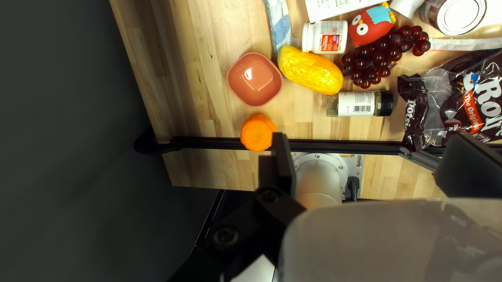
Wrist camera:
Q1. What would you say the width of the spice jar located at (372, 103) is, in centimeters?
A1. 4.1

